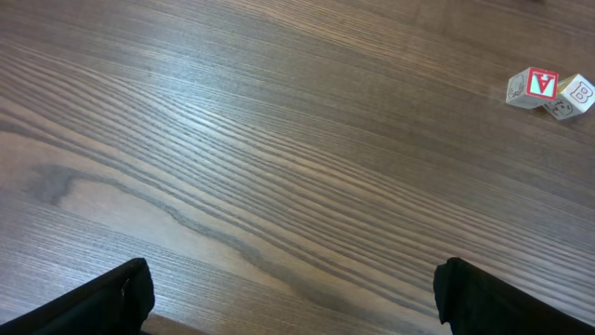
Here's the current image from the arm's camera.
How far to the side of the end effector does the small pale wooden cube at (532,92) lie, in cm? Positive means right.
23.4

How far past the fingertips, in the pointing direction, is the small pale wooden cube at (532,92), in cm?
23.2

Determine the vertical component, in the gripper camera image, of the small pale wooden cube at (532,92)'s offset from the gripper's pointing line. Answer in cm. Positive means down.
-0.9

